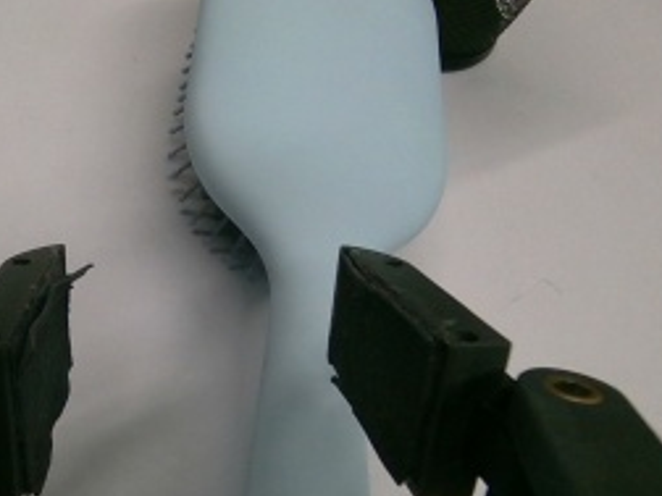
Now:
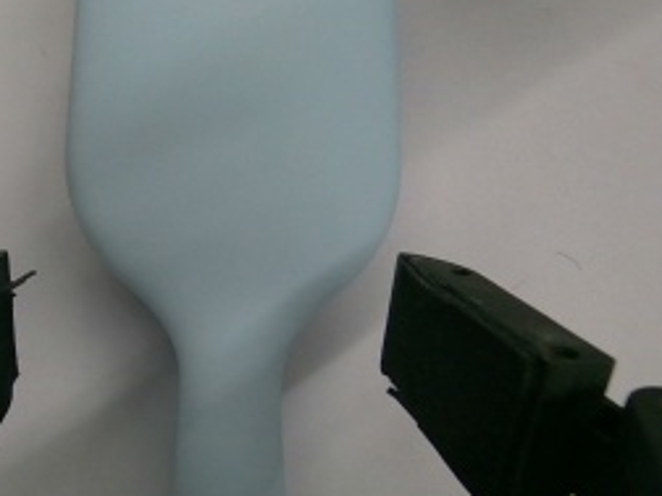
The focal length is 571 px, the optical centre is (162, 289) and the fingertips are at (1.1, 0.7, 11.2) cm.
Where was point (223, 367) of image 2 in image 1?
[314, 277]
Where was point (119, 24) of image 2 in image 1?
[235, 9]
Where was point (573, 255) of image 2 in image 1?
[554, 284]
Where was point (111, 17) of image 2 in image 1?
[228, 3]
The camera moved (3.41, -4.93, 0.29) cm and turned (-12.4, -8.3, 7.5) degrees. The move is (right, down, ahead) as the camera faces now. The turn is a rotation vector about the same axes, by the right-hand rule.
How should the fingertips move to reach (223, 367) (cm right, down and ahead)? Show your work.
Same point in image 1: (314, 277)
Lens distortion: small
Corrected for the turn = (314, 277) rotated by (12.4, 8.3, -7.5) degrees = (402, 119)
Parallax in y = 119 - 367 = -248 px
Pixels from centre = 119 - 289 = -170 px
Depth = (focal length * move down - pixels from centre * move ahead) / parallax = (571 * (-4.93) - (-170) * 0.29) / (-248) = (-2815.03 - (-49.3)) / (-248) = -2765.73 / (-248) = 11.2 cm
Right of the camera = (x - centre x) * depth / focal length = (223 - 162) * 11.2 / 571 = 1.2 cm
Down from the camera = (y - centre y) * depth / focal length = (367 - 289) * 11.2 / 571 = 1.5 cm
Offset = (right, down, depth) - fingertips = (1.2, 1.5, 11.2) - (1.1, 0.7, 11.2) = (0.1, 0.8, 0.0) cm
Between the fingers? yes
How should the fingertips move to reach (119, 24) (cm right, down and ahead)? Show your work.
Same point in image 1: (235, 9)
Lens distortion: small
Corrected for the turn = (235, 9) rotated by (12.4, 8.3, -7.5) degrees = (286, -191)
Parallax in y = -191 - 24 = -215 px
Pixels from centre = -191 - 289 = -480 px
Depth = (focal length * move down - pixels from centre * move ahead) / parallax = (571 * (-4.93) - (-480) * 0.29) / (-215) = (-2815.03 - (-139.2)) / (-215) = -2675.83 / (-215) = 12.4 cm
Right of the camera = (x - centre x) * depth / focal length = (119 - 162) * 12.4 / 571 = -0.9 cm
Down from the camera = (y - centre y) * depth / focal length = (24 - 289) * 12.4 / 571 = -5.8 cm
Offset = (right, down, depth) - fingertips = (-0.9, -5.8, 12.4) - (1.1, 0.7, 11.2) = (-2.0, -6.5, 1.2) cm
Between the fingers? no
